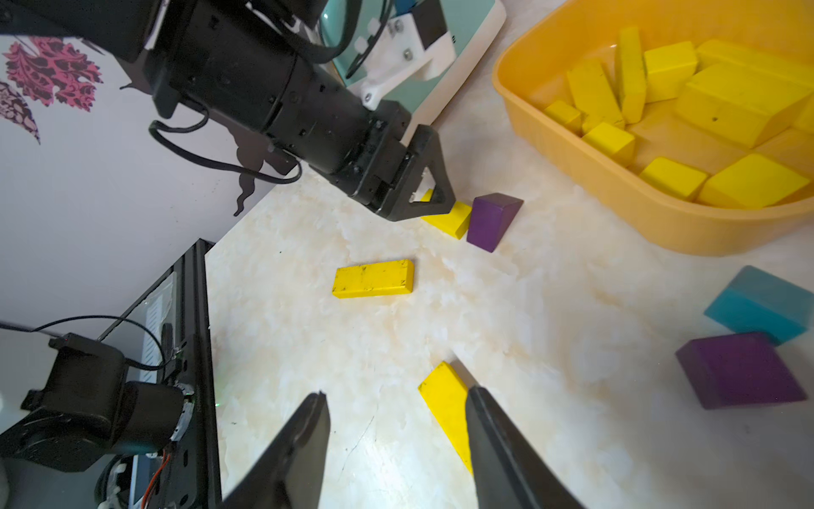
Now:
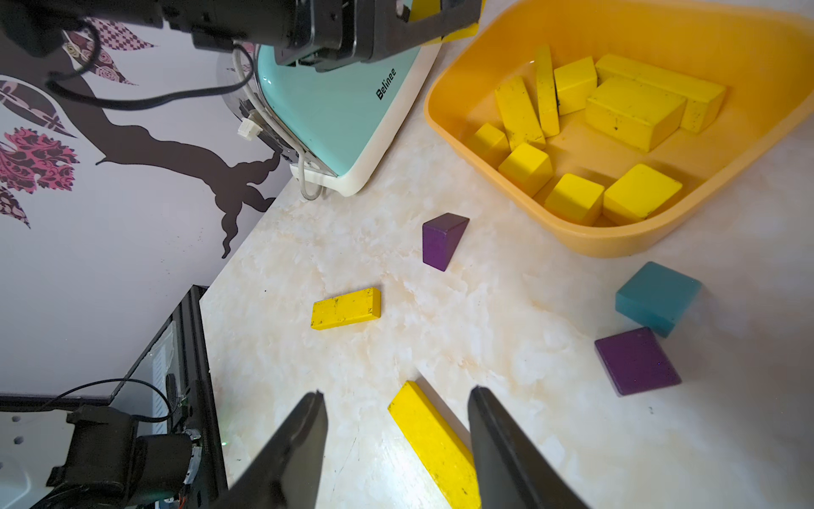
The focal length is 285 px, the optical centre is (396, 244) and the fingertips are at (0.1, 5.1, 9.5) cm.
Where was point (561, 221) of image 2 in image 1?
[661, 194]
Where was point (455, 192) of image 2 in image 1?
[508, 172]
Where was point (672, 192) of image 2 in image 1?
[796, 187]
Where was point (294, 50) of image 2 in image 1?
out of view
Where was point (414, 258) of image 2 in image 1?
[456, 235]
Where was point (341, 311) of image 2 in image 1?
[368, 280]
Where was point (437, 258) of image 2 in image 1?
[486, 236]
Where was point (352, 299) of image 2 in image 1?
[383, 269]
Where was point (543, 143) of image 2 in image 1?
[623, 128]
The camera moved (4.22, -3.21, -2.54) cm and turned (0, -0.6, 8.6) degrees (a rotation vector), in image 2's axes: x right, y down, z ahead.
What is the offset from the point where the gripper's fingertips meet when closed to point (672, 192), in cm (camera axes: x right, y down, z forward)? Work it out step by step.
Same point in image 1: (796, 187)
Lens distortion: small
Corrected for the turn = (796, 187) rotated by (0, 0.6, -8.6) degrees = (792, 126)
Shift in x = 792 − 672 = 120 px
Pixels from centre = 792 − 396 = 396 px
Depth = (focal length × move right − pixels from centre × move ahead) / shift = (285 × 4.22 − 396 × (-2.54)) / 120 = (1202.7 − (-1005.84)) / 120 = 2208.54 / 120 = 18.4 cm
Right of the camera ≈ 17.9 cm
Down from the camera ≈ -3.1 cm
From the fingertips = (right, down, depth) − fingertips = (17.9, -3.1, 18.4) − (0.1, 5.1, 9.5) = (17.8, -8.2, 8.9) cm
If I closed now, would that point be between the fingertips? no
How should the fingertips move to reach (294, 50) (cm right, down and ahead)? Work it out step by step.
Same point in image 1: out of view, so can't triangulate
Estimated depth ≈ 15.1 cm
Right of the camera ≈ -5.4 cm
Down from the camera ≈ -9.6 cm
From the fingertips = (right, down, depth) − fingertips = (-5.4, -9.6, 15.1) − (0.1, 5.1, 9.5) = (-5.5, -14.7, 5.6) cm
If I closed now, would that point be between the fingertips? no
